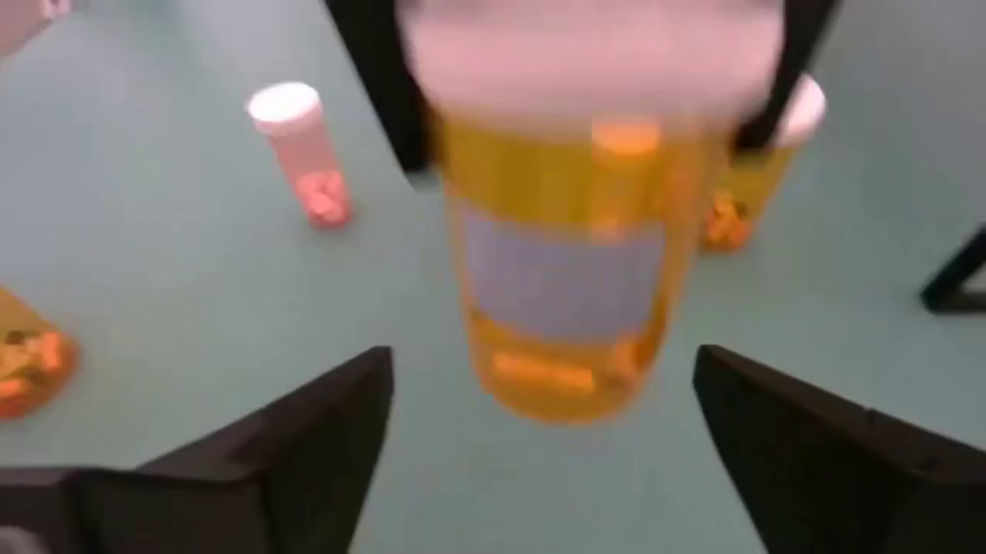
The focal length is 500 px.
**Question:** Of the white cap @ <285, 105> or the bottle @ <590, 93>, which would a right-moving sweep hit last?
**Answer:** The bottle

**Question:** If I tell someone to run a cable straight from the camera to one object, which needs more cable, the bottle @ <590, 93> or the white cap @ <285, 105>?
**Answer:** The white cap

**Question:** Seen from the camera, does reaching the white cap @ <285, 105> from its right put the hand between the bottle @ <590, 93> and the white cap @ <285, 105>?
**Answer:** Yes

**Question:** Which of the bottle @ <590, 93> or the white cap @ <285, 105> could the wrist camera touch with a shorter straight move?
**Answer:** The bottle

